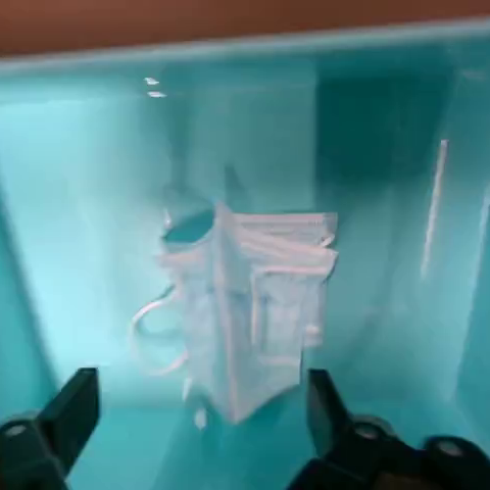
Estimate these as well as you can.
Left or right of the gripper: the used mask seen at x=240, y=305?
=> I'm going with right.
